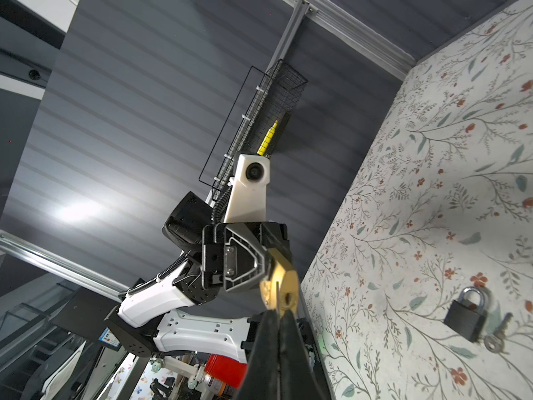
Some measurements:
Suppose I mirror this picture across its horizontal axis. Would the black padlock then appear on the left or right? right
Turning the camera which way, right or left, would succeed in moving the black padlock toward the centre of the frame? right
